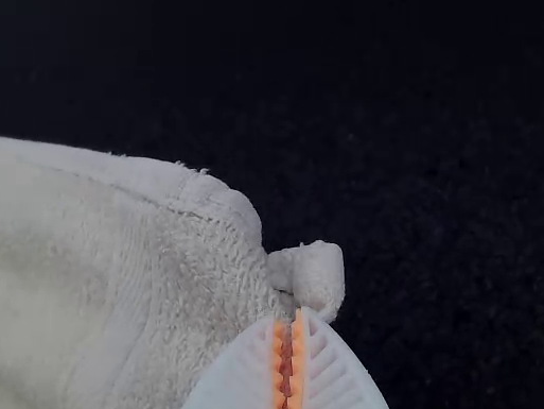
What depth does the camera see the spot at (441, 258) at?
0.20 metres.
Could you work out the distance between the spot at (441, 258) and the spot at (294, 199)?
0.07 metres.
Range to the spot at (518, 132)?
0.22 metres.
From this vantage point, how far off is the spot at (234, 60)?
0.29 metres.
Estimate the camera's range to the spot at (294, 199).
0.24 metres.
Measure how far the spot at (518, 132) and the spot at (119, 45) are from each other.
0.24 metres.
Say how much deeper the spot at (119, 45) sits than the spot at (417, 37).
0.08 metres.
